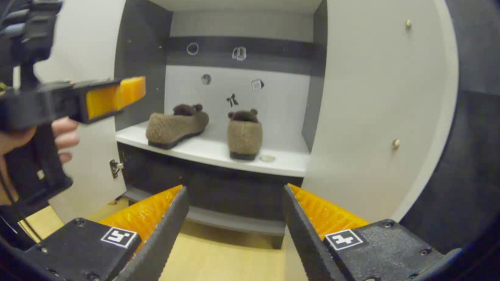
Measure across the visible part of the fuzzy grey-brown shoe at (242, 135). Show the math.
Real span ≈ 6.8 cm
Endpoints: (227, 135), (262, 135)
Span in the image = 262 − 227 = 35 px
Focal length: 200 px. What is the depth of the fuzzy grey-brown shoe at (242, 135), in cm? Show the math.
Depth = focal length × real span ÷ span in the image = 200 × 6.8 ÷ 35 = 38.9 cm
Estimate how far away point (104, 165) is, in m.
0.380
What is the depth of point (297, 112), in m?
0.591
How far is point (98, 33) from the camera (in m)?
0.329
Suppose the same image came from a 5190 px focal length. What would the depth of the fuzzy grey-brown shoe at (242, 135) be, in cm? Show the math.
Depth = focal length × real span ÷ span in the image = 5190 × 6.8 ÷ 35 = 1008.3 cm
